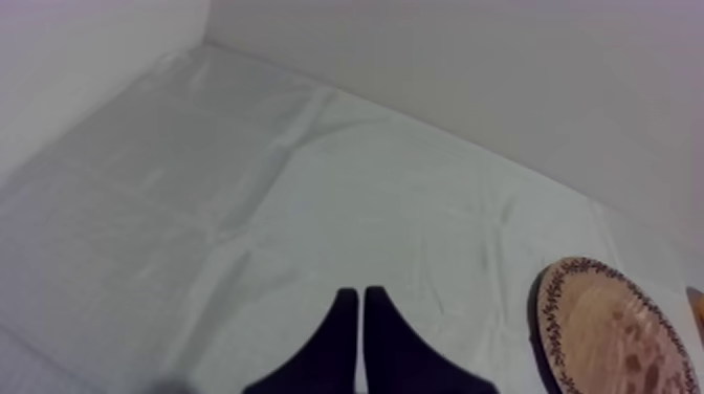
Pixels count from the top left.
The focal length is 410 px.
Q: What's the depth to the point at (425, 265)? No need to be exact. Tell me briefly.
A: Looks like 38 centimetres.
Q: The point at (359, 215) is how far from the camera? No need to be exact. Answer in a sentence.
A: Its depth is about 41 centimetres.
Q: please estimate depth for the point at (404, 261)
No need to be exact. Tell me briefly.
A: Roughly 38 centimetres from the viewpoint.
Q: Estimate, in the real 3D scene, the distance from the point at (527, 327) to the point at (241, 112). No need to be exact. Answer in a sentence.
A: I'd say 41 centimetres.
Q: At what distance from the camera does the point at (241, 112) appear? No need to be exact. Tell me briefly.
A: Roughly 49 centimetres.
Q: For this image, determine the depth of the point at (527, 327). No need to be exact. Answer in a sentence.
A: That's 35 centimetres.
